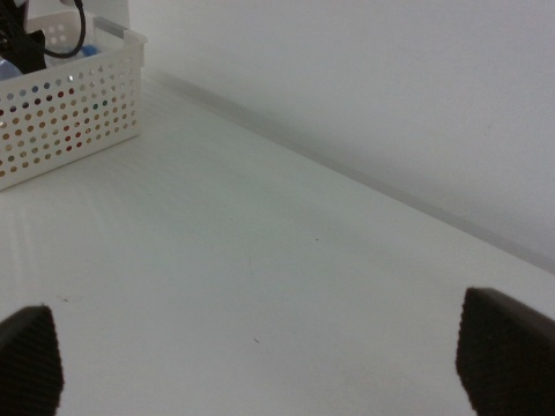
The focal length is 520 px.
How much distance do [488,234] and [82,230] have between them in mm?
507

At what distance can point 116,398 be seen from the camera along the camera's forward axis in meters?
0.428

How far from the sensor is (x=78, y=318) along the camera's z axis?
488 millimetres

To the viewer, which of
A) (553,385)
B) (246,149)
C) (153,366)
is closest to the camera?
(553,385)

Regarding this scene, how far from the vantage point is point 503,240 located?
2.271 feet

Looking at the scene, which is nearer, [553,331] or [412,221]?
[553,331]

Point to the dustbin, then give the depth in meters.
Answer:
(32, 98), 0.614 meters

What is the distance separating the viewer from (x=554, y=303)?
589mm

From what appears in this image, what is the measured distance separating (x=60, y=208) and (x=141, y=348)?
0.238m

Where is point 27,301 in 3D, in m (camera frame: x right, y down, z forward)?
(-0.247, 0.092, 0.498)

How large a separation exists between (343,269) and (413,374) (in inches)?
5.45

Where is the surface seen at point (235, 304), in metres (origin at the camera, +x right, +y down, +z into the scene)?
(-0.043, 0.098, 0.527)

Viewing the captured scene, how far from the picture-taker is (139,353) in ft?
1.532

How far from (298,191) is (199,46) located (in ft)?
1.150

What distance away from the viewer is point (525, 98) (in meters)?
0.602

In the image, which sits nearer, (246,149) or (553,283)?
(553,283)

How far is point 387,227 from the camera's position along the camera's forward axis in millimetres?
660

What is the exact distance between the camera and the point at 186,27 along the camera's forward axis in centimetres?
88.1
